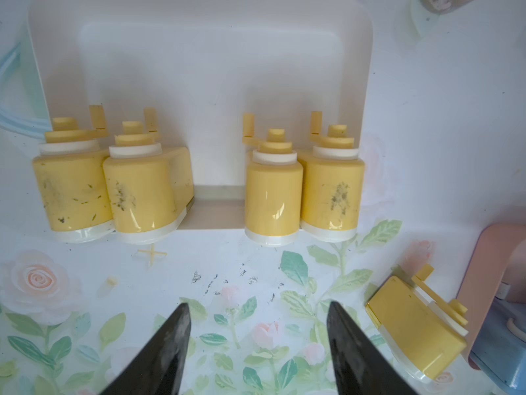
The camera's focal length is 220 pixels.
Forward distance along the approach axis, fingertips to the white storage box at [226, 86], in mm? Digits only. 180
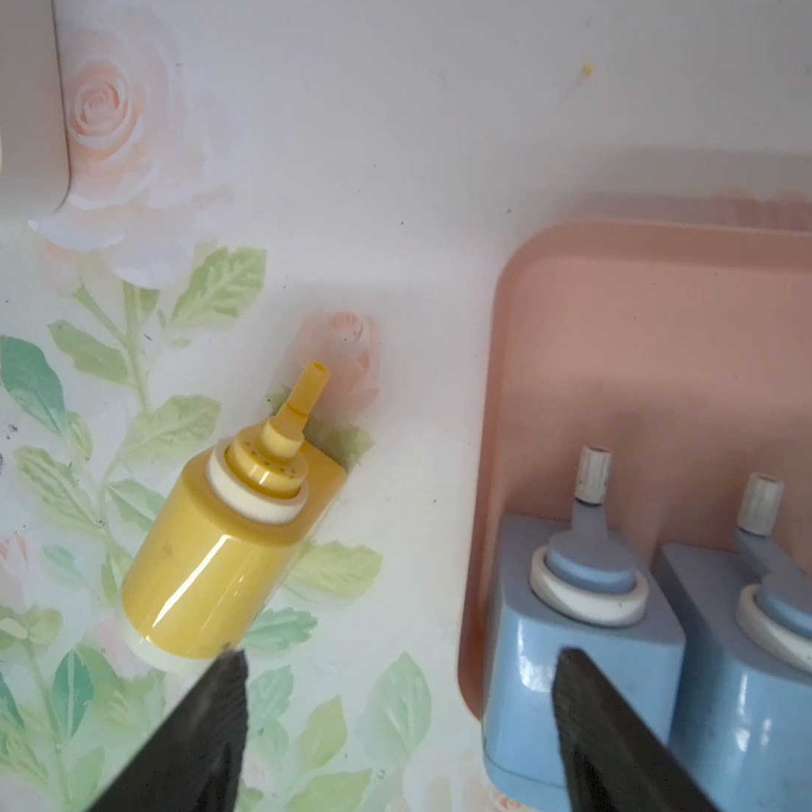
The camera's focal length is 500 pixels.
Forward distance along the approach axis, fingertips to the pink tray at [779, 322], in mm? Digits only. 120
